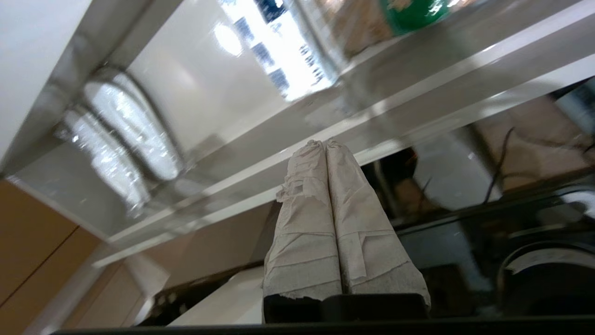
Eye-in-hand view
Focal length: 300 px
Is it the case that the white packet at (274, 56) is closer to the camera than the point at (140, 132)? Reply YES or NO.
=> YES.
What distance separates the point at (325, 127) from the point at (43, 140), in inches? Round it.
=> 29 inches.
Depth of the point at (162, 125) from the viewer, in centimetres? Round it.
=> 65 centimetres.
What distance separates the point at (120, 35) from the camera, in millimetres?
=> 504 millimetres.
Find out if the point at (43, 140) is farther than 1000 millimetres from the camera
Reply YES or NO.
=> NO.
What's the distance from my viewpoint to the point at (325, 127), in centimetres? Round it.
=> 41 centimetres.
